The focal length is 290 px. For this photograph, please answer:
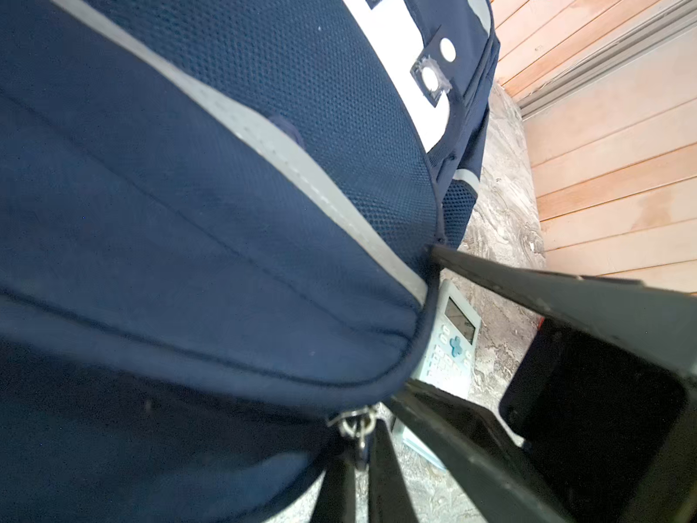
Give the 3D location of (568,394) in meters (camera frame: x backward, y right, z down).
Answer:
(-0.113, 0.089, 0.050)

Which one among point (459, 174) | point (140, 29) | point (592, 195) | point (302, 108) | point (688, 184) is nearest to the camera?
point (140, 29)

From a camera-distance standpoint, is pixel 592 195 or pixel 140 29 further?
pixel 592 195

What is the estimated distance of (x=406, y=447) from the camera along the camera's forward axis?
25.7 cm

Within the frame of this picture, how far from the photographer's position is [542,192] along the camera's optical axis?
67.6cm

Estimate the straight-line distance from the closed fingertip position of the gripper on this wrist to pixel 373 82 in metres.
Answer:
0.122

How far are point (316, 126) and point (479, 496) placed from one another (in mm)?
120

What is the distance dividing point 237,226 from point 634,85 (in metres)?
0.831

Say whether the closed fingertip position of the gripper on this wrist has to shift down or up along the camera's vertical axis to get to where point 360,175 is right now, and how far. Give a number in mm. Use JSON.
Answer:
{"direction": "up", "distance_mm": 81}

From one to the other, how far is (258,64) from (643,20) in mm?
812

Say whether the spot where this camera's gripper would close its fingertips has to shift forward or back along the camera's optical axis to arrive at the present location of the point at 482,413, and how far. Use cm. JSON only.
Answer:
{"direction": "forward", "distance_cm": 3.5}

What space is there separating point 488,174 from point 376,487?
50.9 centimetres

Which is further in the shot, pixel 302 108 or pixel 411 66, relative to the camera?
pixel 411 66

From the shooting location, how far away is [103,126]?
0.057 m

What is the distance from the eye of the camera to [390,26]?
0.162m

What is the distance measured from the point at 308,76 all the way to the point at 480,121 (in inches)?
7.87

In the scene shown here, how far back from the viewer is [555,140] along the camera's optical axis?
0.661 meters

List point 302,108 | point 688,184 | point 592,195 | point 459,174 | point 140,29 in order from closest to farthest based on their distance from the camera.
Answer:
point 140,29 < point 302,108 < point 459,174 < point 688,184 < point 592,195

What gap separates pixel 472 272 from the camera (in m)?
0.093

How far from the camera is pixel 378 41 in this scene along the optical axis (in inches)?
5.97

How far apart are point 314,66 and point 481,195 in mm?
417

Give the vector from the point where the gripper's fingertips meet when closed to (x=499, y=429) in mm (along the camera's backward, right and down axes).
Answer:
(-30, 63, 15)

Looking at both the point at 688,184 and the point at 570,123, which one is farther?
the point at 570,123

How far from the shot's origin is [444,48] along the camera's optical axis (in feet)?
0.631

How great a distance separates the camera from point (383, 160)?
0.114 meters

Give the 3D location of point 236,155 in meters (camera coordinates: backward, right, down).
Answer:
(-0.066, -0.025, -0.022)

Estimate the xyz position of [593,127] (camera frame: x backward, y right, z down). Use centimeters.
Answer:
(-60.6, 52.4, -26.7)
